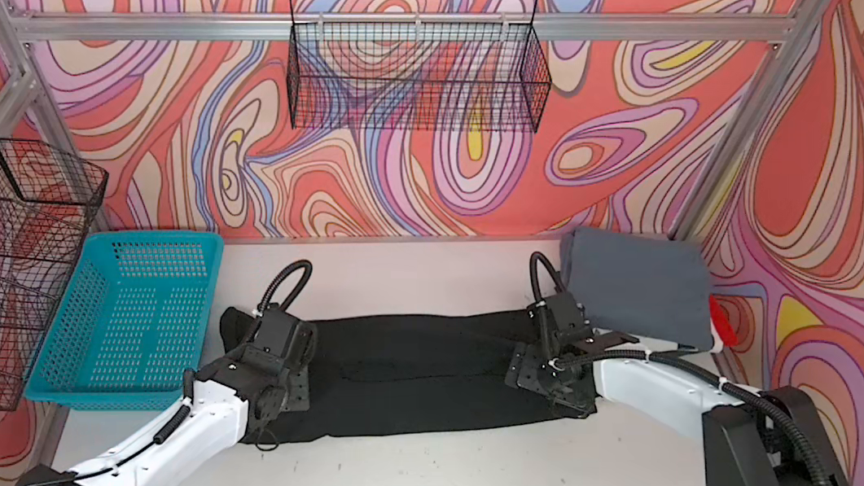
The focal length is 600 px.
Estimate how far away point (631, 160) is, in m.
1.155
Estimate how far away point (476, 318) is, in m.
1.105
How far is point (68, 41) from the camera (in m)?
0.957
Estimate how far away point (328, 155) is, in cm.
113.2
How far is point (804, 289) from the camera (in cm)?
92.7
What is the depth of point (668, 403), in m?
0.586
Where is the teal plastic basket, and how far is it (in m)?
(124, 320), 1.112 m
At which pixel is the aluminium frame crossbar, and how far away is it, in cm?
(24, 25), 91.1 cm
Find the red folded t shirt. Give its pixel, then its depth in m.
(721, 320), 1.130 m
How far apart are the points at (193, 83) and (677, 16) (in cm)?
79.4
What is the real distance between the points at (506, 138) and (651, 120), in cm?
25.6
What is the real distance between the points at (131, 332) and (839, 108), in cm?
118.6
